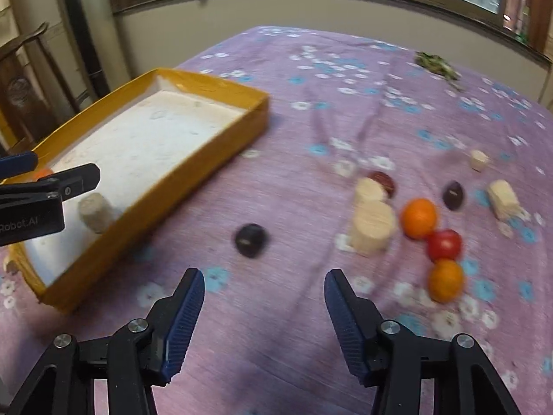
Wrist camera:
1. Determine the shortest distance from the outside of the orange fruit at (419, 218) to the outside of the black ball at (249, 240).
4 in
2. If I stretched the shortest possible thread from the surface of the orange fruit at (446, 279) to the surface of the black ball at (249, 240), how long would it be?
5 in
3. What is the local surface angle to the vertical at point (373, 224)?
83°
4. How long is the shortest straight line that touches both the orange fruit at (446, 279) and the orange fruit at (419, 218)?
1 in
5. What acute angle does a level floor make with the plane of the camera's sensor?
39°
